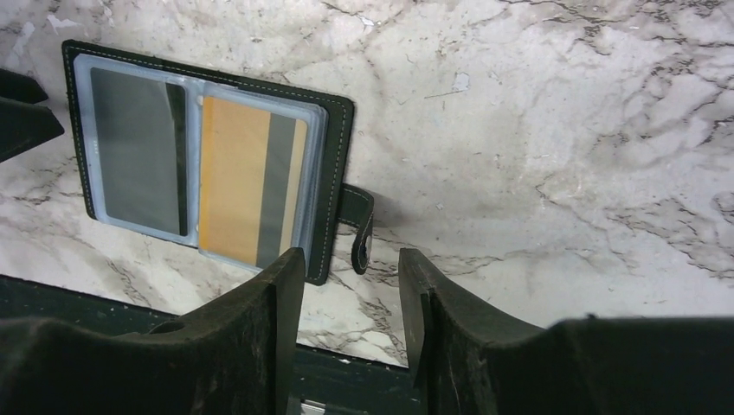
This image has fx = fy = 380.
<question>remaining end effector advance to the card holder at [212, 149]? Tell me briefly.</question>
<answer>Around 6.3 cm to go.</answer>
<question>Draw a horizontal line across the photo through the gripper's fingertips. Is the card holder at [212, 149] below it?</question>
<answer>No.</answer>
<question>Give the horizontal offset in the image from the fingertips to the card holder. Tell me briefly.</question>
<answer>Estimate: 7.1 cm left.</answer>
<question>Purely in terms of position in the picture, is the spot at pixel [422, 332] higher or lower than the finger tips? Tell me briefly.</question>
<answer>The spot at pixel [422, 332] is lower in the picture.</answer>
